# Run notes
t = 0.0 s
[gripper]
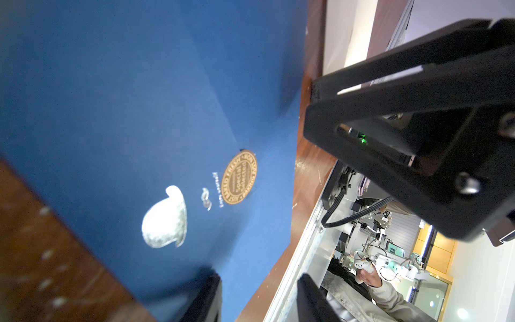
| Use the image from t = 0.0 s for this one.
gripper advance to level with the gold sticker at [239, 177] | 1.8 cm. |
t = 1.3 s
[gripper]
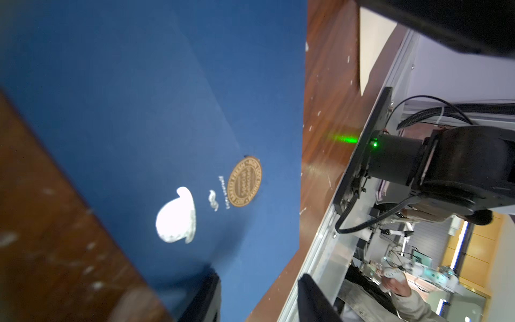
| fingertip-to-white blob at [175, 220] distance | 5.3 cm. |
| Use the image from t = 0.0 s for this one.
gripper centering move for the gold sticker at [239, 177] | 0.9 cm to the left; 4.5 cm up. |
